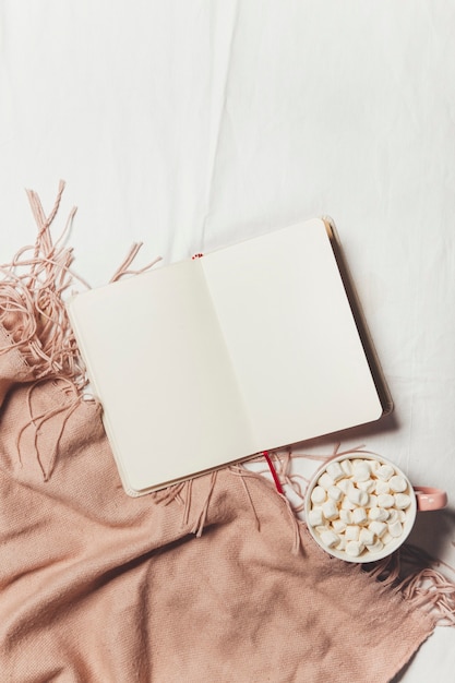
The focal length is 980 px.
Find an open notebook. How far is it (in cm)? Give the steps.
Pixel: (227, 355)
Edges: (98, 396), (358, 313)
Apparent size = √((358 - 98)² + (396 - 313)²) = 273 px
Physical size ≈ 26.5 cm
Distance from the camera = focal length · physical size / apparent size = 980 · 26.5 / 273 = 95.1 cm
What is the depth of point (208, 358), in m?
0.956
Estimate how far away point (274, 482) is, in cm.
97.7
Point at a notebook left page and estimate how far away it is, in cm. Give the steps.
Pixel: (160, 376)
Edges: (134, 278), (189, 475)
Apparent size = √((189 - 134)² + (475 - 278)²) = 205 px
Physical size ≈ 19.7 cm
Distance from the camera = focal length · physical size / apparent size = 980 · 19.7 / 205 = 94.2 cm
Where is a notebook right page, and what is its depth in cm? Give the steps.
Pixel: (291, 335)
Edges: (261, 237), (322, 433)
Apparent size = √((322 - 261)² + (433 - 237)²) = 205 px
Physical size ≈ 20.0 cm
Distance from the camera = focal length · physical size / apparent size = 980 · 20.0 / 205 = 95.6 cm
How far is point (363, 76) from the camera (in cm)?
99.6
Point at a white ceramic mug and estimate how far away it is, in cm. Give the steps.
Pixel: (364, 506)
Edges: (306, 513), (446, 498)
Apparent size = √((446 - 306)² + (513 - 498)²) = 141 px
Physical size ≈ 13.1 cm
Distance from the camera = focal length · physical size / apparent size = 980 · 13.1 / 141 = 91.0 cm
